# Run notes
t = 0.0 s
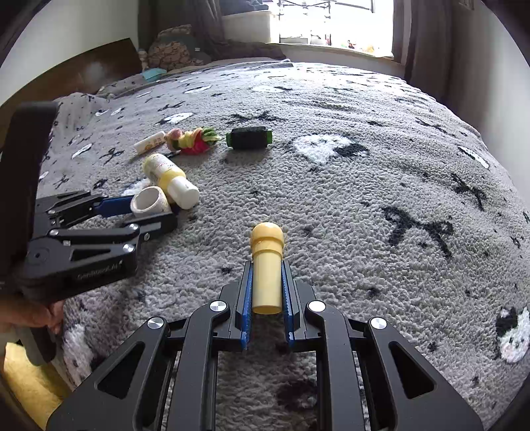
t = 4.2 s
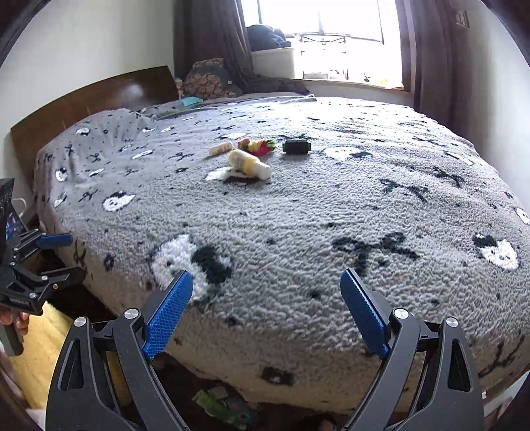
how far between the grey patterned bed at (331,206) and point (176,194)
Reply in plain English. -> distance from the grey patterned bed at (331,206) to point (176,194) is roughly 22.8 cm
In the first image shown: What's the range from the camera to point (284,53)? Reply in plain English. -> Relative to the camera, point (284,53) sits at a depth of 115.5 cm.
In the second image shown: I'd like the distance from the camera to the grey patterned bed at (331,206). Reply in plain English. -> From the lens, the grey patterned bed at (331,206) is about 22.9 cm away.
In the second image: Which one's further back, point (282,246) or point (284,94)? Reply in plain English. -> Of point (282,246) and point (284,94), the one sitting further away is point (284,94).
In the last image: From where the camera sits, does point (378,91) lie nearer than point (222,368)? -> No
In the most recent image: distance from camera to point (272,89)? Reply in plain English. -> Measured from the camera, point (272,89) is 145.7 cm away.
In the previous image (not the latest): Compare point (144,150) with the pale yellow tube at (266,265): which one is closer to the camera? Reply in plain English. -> Of point (144,150) and the pale yellow tube at (266,265), nearest the camera position is the pale yellow tube at (266,265).
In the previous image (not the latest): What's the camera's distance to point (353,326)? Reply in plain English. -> Point (353,326) is at a depth of 6.8 cm.
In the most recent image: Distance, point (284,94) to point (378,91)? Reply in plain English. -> The vector from point (284,94) to point (378,91) has a length of 78.5 cm.
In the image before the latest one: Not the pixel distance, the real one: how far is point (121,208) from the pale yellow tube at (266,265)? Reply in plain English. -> The straight-line distance between point (121,208) and the pale yellow tube at (266,265) is 15.4 cm.
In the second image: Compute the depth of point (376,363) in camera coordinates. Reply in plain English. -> The estimated depth of point (376,363) from the camera is 10.1 cm.
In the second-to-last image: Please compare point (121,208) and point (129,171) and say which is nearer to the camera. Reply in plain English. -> From the camera's viewpoint, the closer of point (121,208) and point (129,171) is point (121,208).
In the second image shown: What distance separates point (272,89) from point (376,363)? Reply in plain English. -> The actual distance between point (272,89) and point (376,363) is close to 179.2 cm.
